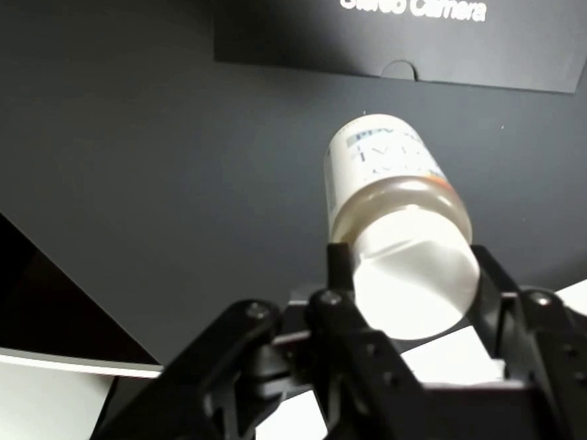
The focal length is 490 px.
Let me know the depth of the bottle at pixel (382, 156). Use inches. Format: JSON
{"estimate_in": 7.3}
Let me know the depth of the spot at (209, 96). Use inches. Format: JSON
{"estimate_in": 14.7}
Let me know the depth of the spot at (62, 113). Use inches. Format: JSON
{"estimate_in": 14.9}
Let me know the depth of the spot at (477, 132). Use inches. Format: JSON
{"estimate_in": 15.3}
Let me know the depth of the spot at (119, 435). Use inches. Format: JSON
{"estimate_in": 3.3}
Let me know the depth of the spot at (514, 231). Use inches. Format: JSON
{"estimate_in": 17.3}
